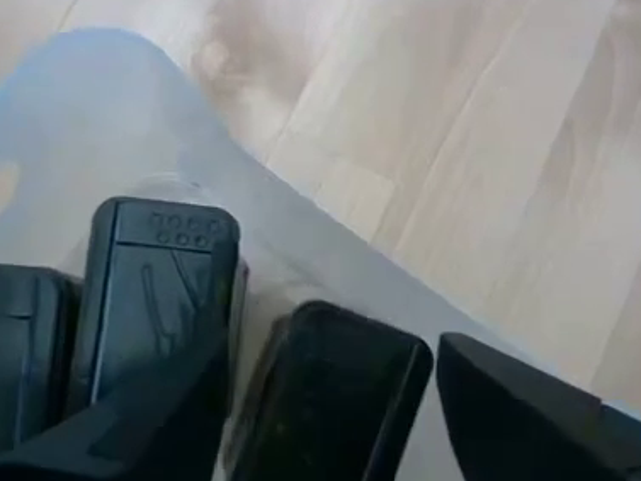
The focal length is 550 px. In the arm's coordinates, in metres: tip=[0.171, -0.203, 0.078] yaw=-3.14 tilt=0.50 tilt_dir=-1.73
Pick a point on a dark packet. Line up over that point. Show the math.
Dark packet: pixel (329, 410)
Going straight down, the gripper lands at: (314, 358)
Gap right in the image: about 0.001 m
Gap up in the image: about -0.010 m
Image right, in the arm's axes = (cos(yaw), sin(yaw)) = (cos(-3.14), sin(-3.14)) = (-1.000, -0.002)
Image up, in the arm's axes = (-sin(yaw), cos(yaw)) = (0.002, -1.000)
Move = gap right * image right + gap up * image up = 0.001 * (-1.000, -0.002) + (-0.010) * (0.002, -1.000) = (-0.001, 0.010) m
Goal = tip + move = (0.171, -0.203) + (-0.001, 0.010) = (0.170, -0.193) m
Distance to move = sqrt((-0.001)^2 + 0.010^2) = 0.010 m
Lined up before the move (within 0.02 m)? 0.010 < 0.02, so yes
